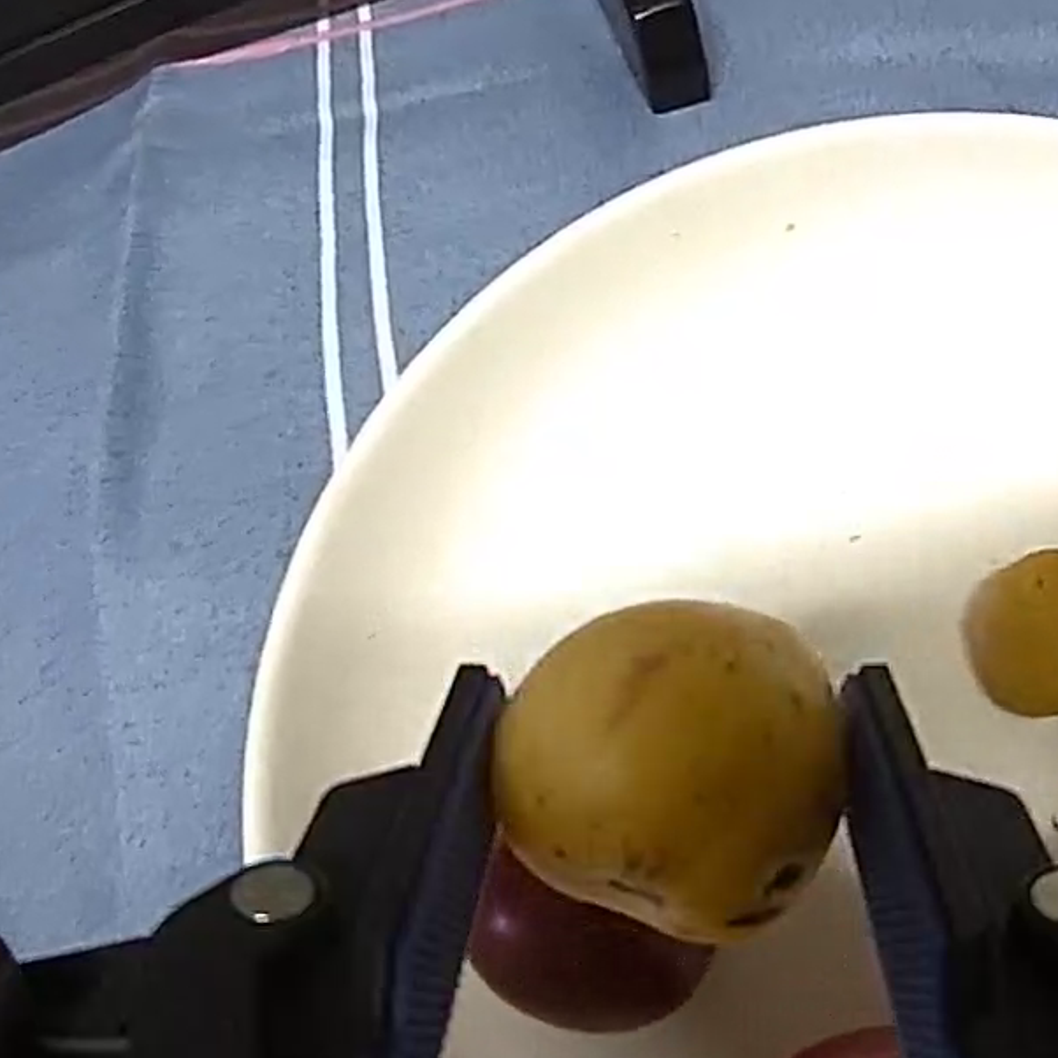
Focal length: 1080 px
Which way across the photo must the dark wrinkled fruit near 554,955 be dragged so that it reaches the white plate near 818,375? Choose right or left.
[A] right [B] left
A

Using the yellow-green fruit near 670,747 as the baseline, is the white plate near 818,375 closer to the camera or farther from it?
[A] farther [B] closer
A

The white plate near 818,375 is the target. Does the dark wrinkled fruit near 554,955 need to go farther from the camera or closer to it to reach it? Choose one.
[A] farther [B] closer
A

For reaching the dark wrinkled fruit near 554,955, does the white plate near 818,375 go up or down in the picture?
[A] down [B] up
A

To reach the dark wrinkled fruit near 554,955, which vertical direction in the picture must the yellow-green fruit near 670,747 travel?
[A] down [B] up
A

